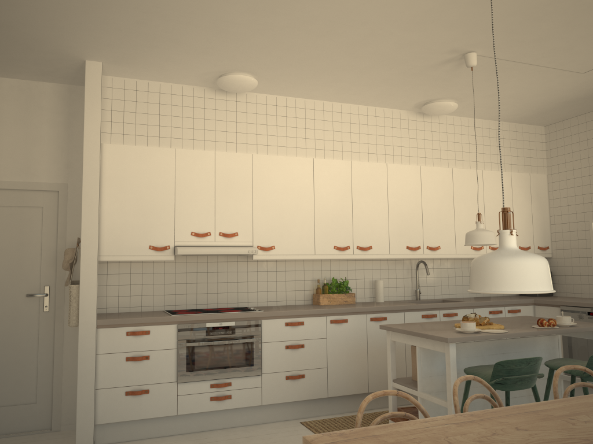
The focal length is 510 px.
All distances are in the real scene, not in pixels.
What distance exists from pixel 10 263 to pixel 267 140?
94.1 inches

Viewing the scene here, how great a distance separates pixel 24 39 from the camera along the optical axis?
11.6ft

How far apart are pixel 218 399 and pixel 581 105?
14.8 ft

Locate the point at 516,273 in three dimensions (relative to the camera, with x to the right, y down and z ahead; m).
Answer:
(0.58, 0.15, 1.35)

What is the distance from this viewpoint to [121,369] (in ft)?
12.7

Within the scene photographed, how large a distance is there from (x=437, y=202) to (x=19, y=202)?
3912 millimetres

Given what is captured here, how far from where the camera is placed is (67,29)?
3.41 metres

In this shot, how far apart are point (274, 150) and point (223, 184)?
587 mm

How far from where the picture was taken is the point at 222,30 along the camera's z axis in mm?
3464

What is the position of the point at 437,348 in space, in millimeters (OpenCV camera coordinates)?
(889, 821, 3236)

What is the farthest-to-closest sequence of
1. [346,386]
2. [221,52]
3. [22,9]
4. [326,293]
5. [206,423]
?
[326,293]
[346,386]
[206,423]
[221,52]
[22,9]

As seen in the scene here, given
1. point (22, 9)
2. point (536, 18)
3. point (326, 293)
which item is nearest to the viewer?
point (22, 9)

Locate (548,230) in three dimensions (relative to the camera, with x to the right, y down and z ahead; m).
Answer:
(2.88, 0.14, 5.87)

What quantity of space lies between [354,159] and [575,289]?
286cm

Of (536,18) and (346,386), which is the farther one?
(346,386)

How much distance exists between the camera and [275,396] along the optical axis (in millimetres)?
4279

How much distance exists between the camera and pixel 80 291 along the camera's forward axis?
3.76m

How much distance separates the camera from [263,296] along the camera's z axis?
4.90 m

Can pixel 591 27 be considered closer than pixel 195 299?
Yes

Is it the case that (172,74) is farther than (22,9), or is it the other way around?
(172,74)

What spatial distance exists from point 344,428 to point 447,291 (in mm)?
2212

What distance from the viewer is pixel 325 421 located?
4.29 metres

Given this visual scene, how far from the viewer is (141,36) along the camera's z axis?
353 cm
